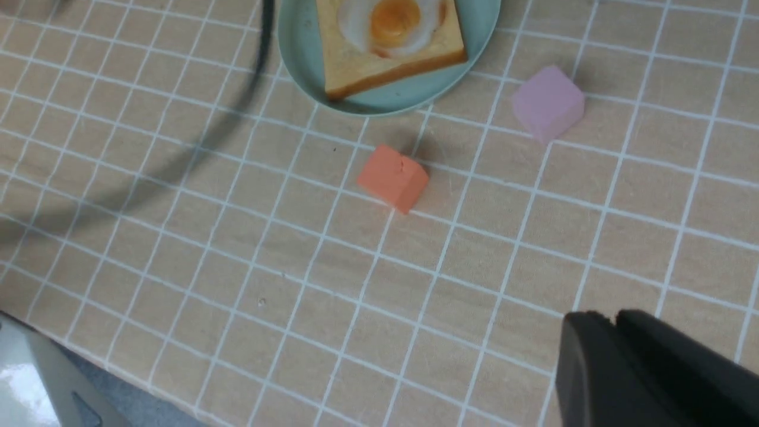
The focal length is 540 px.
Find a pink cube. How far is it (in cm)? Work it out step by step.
Pixel: (549, 99)
Edge pixels: (528, 80), (568, 128)
Size in the image = sqrt((568 - 528)^2 + (128 - 80)^2) = 62 px
True size ≈ 4.5 cm
Distance from the camera = focal length * true size / size in the image = 540 * 4.5 / 62 = 39.2 cm
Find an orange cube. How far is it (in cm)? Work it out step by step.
Pixel: (394, 178)
Edge pixels: (368, 161), (420, 194)
Size in the image = sqrt((420 - 368)^2 + (194 - 161)^2) = 62 px
True size ≈ 4.6 cm
Distance from the camera = focal length * true size / size in the image = 540 * 4.6 / 62 = 40.1 cm
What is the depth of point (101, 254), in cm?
48.8
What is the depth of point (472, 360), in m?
0.373
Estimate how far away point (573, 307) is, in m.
0.362
